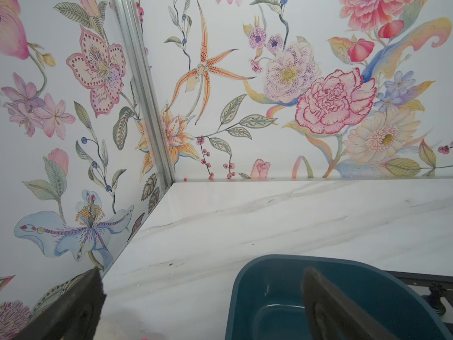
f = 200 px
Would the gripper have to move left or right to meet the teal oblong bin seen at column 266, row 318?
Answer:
right
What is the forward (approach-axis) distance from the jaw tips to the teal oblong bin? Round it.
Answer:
7 cm in the pointing direction.
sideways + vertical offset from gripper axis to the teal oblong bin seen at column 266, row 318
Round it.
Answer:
Move the gripper 8 cm right and 17 cm down.
